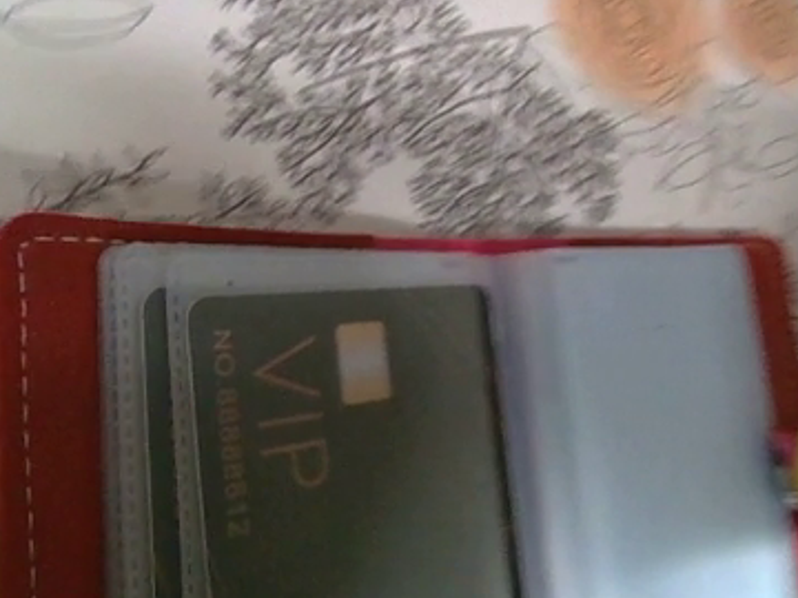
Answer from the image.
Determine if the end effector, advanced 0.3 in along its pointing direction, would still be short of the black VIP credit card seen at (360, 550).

Yes.

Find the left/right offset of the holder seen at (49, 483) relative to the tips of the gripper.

For the holder seen at (49, 483): 1.8 in to the left.

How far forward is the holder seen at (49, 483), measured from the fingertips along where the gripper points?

About 0.5 in along the axis.

